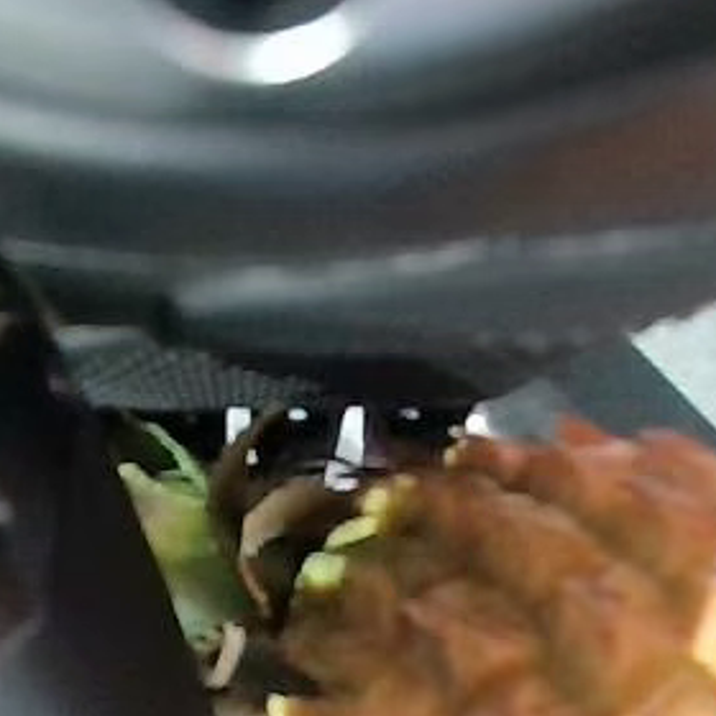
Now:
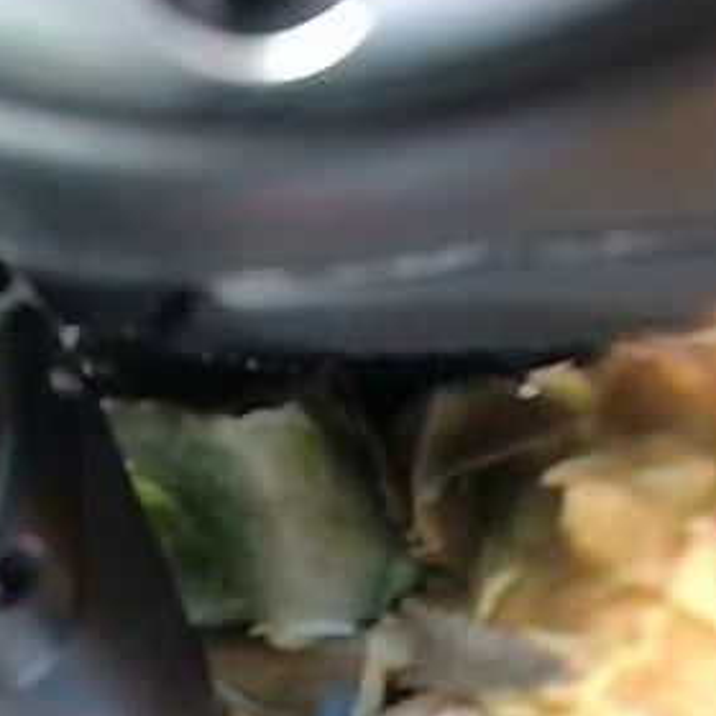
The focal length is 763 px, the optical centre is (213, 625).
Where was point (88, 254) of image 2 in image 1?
on the gripper
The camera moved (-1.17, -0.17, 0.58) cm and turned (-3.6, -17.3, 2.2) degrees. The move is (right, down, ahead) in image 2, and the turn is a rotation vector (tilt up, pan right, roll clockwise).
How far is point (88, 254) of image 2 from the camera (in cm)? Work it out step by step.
Same point in image 1: it moves with the camera, so can't triangulate
Depth ~ 5.2 cm
